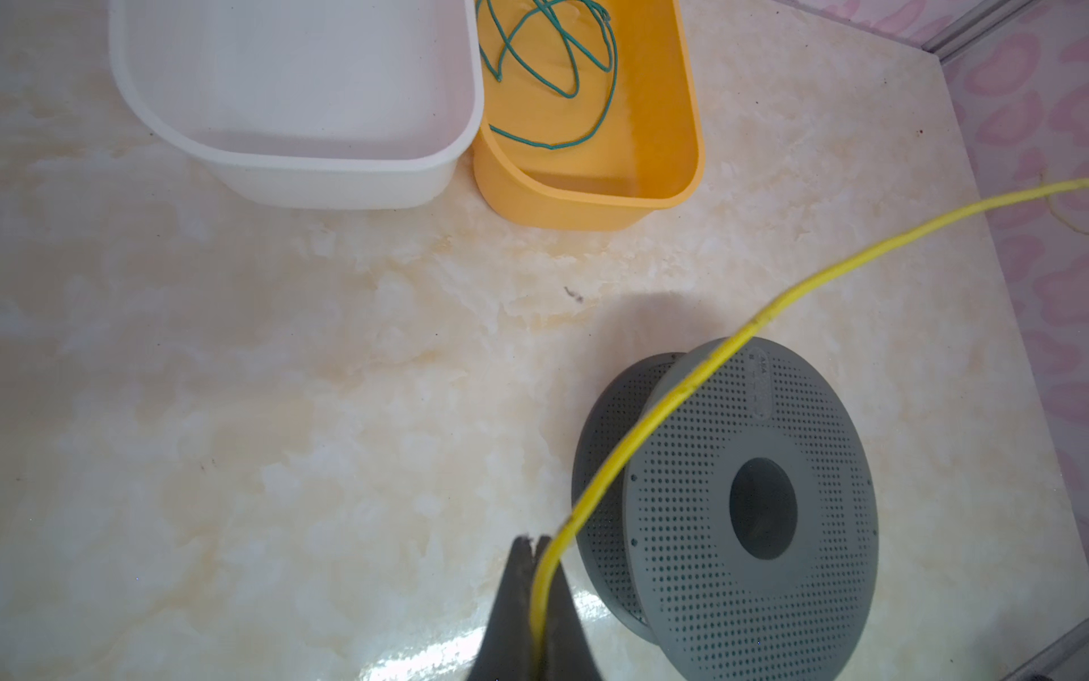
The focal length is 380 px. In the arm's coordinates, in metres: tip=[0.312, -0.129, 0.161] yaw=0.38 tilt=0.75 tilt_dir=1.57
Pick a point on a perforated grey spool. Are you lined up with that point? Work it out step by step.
Perforated grey spool: at (743, 616)
Where the gripper would land if it went straight down: (444, 485)
Offset right in the picture ≈ 0.158 m
Offset up in the picture ≈ -0.065 m
Picture right, in the arm's axes = (cos(yaw), sin(yaw)) = (cos(0.38), sin(0.38)) = (0.929, 0.371)
Picture up, in the arm's axes = (-sin(yaw), cos(yaw)) = (-0.371, 0.929)
Move = offset right * picture right + offset up * picture up = 0.158 * (0.929, 0.371) + (-0.065) * (-0.371, 0.929) = (0.171, -0.002) m
Target = tip + move = (0.312, -0.129) + (0.171, -0.002) = (0.483, -0.131) m
Distance to move = sqrt(0.171^2 + (-0.002)^2) = 0.171 m
Lined up (within 0.02 m)? 0.171 >= 0.02, so no
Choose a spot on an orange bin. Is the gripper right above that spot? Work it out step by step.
Orange bin: at (633, 171)
Where the gripper would land if it went straight down: (444, 485)
Offset right in the picture ≈ 0.144 m
Offset up in the picture ≈ 0.229 m
Picture right, in the arm's axes = (cos(yaw), sin(yaw)) = (cos(0.38), sin(0.38)) = (0.929, 0.371)
Picture up, in the arm's axes = (-sin(yaw), cos(yaw)) = (-0.371, 0.929)
Move = offset right * picture right + offset up * picture up = 0.144 * (0.929, 0.371) + 0.229 * (-0.371, 0.929) = (0.049, 0.266) m
Target = tip + move = (0.312, -0.129) + (0.049, 0.266) = (0.361, 0.137) m
Distance to move = sqrt(0.049^2 + 0.266^2) = 0.270 m
Lined up (within 0.02 m)? 0.270 >= 0.02, so no
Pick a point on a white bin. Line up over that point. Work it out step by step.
White bin: at (323, 100)
Where the gripper would land if it went straight down: (444, 485)
Offset right in the picture ≈ -0.089 m
Offset up in the picture ≈ 0.230 m
Picture right, in the arm's axes = (cos(yaw), sin(yaw)) = (cos(0.38), sin(0.38)) = (0.929, 0.371)
Picture up, in the arm's axes = (-sin(yaw), cos(yaw)) = (-0.371, 0.929)
Move = offset right * picture right + offset up * picture up = -0.089 * (0.929, 0.371) + 0.230 * (-0.371, 0.929) = (-0.168, 0.181) m
Target = tip + move = (0.312, -0.129) + (-0.168, 0.181) = (0.144, 0.052) m
Distance to move = sqrt((-0.168)^2 + 0.181^2) = 0.247 m
Already lined up (within 0.02 m)? 0.247 >= 0.02, so no
